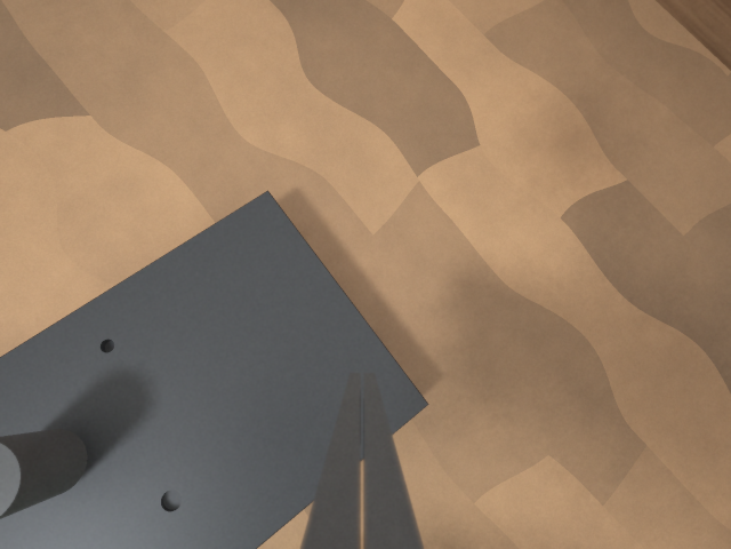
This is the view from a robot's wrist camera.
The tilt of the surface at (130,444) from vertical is 90 degrees.
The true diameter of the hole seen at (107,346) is 0.2 inches.
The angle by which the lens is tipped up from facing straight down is 16 degrees.
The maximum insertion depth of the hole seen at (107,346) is 0.2 inches.
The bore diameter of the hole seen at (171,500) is 0.3 inches.
